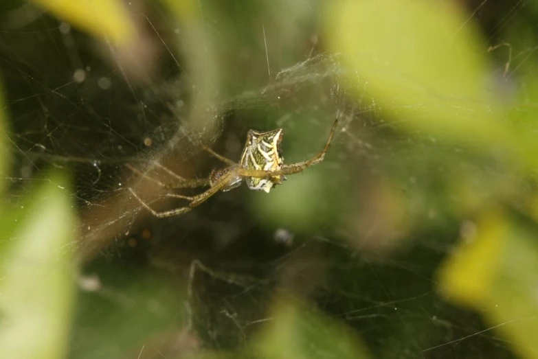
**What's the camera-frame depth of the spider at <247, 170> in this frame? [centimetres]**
Approximately 6 centimetres.

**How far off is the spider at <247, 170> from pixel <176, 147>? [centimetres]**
My estimate is 1 centimetre.

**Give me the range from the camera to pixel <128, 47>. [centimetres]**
Approximately 6 centimetres.

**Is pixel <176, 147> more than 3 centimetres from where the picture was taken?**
Yes

